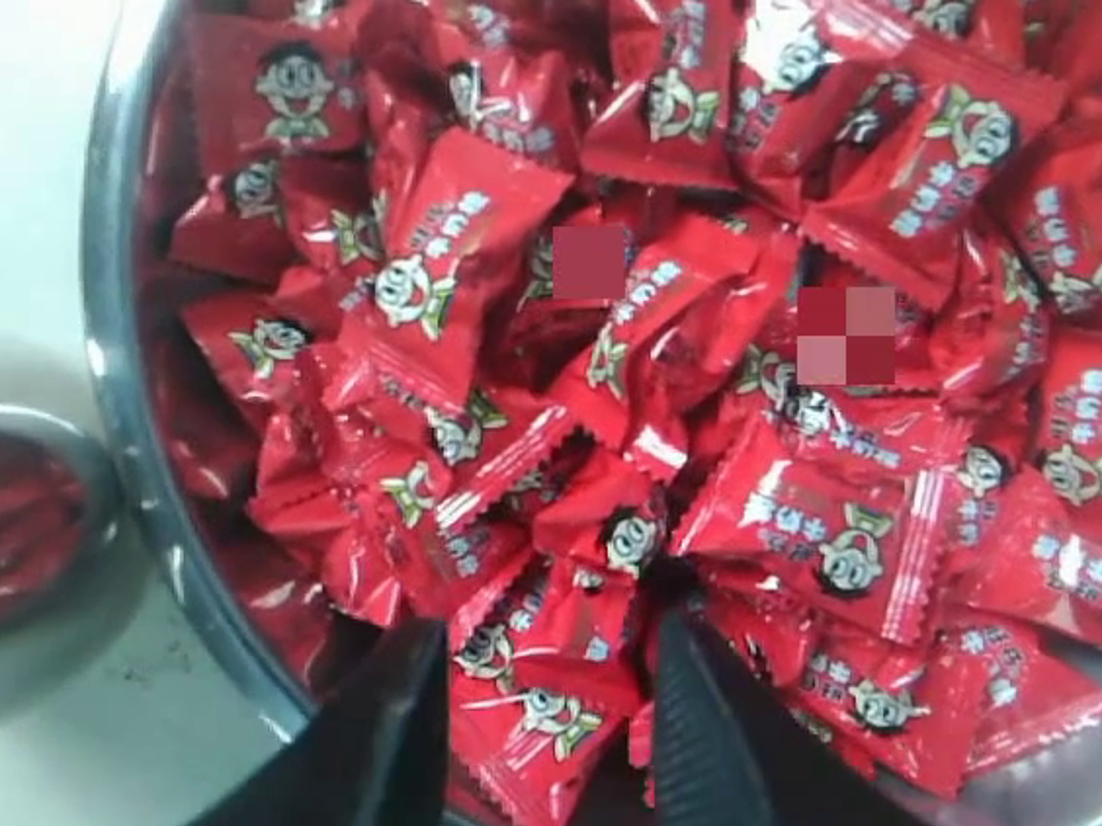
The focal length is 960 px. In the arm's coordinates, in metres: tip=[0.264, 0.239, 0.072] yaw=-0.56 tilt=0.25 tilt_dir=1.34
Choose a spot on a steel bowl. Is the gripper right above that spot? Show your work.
Steel bowl: pixel (1075, 805)
Where the gripper would land: (572, 583)
Error right in the picture ≈ 0.091 m
Error up in the picture ≈ -0.040 m
Picture right, in the arm's axes = (cos(yaw), sin(yaw)) = (cos(-0.56), sin(-0.56)) = (0.847, -0.531)
Picture up, in the arm's axes = (-sin(yaw), cos(yaw)) = (0.531, 0.847)
Move = error right · picture right + error up · picture up = 0.091 · (0.847, -0.531) + (-0.040) · (0.531, 0.847) = (0.056, -0.082) m
Target = tip + move = (0.264, 0.239) + (0.056, -0.082) = (0.320, 0.157) m
Length of the move = √(0.056² + (-0.082)²) = 0.099 m
Lined up (within 0.02 m)? 0.099 ≥ 0.02, so no
